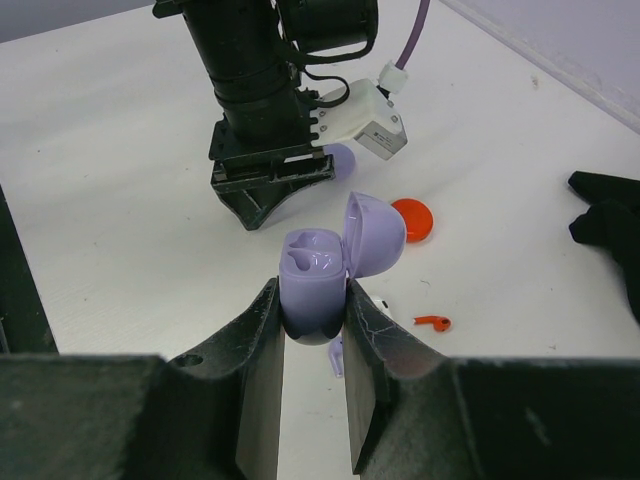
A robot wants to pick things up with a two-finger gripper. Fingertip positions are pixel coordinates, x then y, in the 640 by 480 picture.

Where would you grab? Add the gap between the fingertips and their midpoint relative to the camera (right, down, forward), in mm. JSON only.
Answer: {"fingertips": [[433, 350], [441, 302]], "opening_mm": 47, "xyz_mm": [107, 76, 352]}

